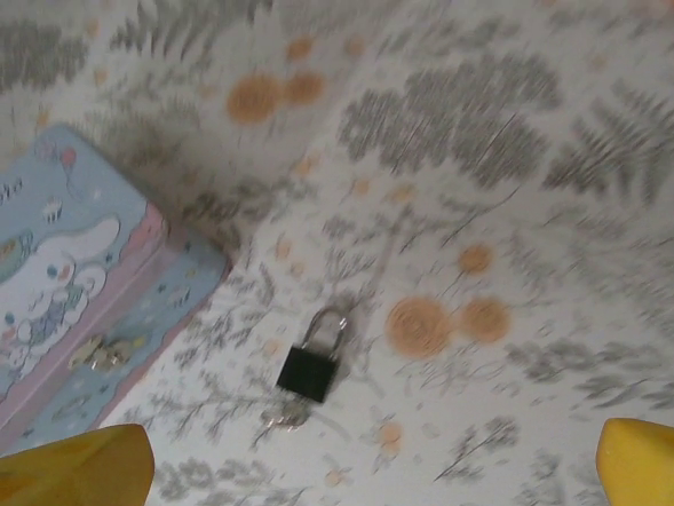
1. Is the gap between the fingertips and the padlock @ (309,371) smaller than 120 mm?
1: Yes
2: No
2
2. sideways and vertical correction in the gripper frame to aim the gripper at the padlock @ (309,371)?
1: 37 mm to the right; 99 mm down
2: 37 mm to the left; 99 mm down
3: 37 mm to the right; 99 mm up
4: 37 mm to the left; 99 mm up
2
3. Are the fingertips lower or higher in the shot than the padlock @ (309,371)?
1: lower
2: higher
1
